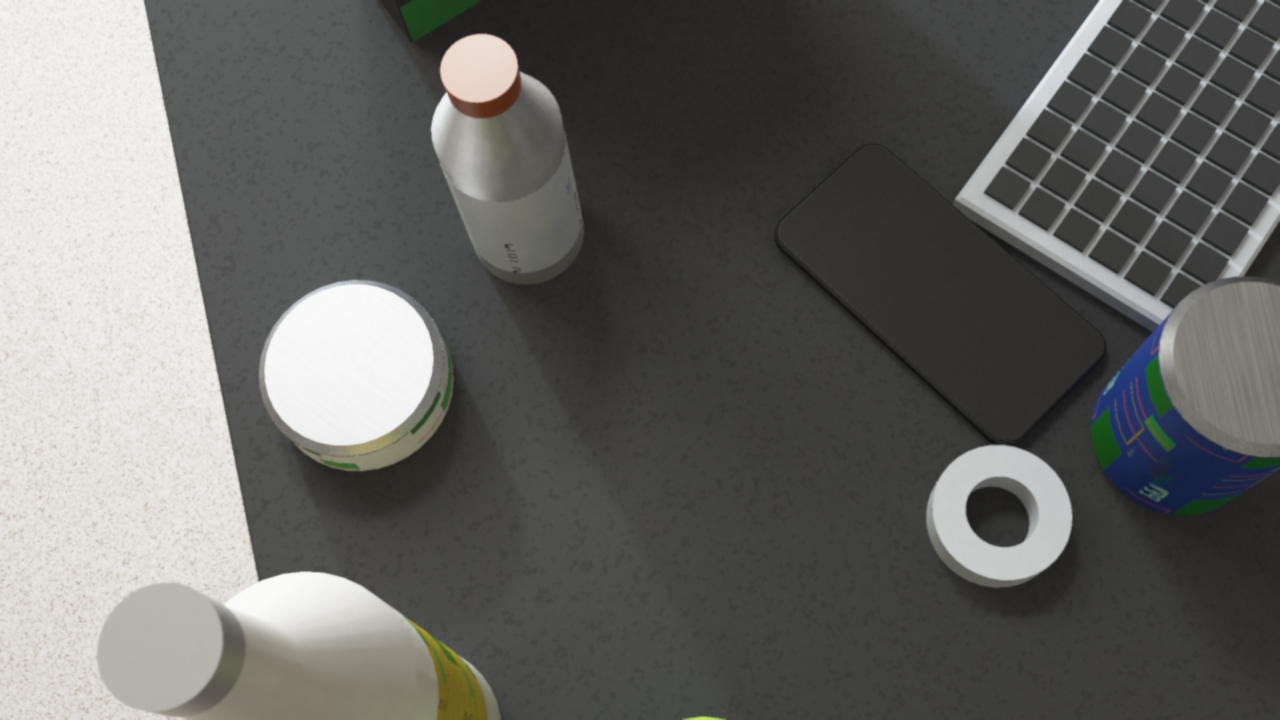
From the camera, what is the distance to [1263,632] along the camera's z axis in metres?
0.608

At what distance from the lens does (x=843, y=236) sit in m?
0.669

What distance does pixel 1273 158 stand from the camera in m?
0.665

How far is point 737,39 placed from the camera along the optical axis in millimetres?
716

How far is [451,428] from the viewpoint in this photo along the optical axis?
655 mm

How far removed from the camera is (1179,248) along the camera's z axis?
649 millimetres

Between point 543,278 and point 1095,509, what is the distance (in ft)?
0.914

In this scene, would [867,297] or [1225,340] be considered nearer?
[1225,340]

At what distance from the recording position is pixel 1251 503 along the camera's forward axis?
62.6 cm

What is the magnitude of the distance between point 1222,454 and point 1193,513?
9.2 cm

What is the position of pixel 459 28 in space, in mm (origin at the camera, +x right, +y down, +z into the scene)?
(-94, -173, 726)

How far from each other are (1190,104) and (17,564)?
1.169m

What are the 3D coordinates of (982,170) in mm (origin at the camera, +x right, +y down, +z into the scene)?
(165, -91, 670)

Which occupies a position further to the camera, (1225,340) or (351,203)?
(351,203)

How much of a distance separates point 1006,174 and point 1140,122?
73 mm

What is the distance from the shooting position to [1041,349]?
25.41 inches

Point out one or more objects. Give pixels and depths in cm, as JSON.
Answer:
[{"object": "bottle", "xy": [507, 162], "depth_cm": 56.7}]

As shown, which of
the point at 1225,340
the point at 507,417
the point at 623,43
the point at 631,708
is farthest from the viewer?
the point at 623,43
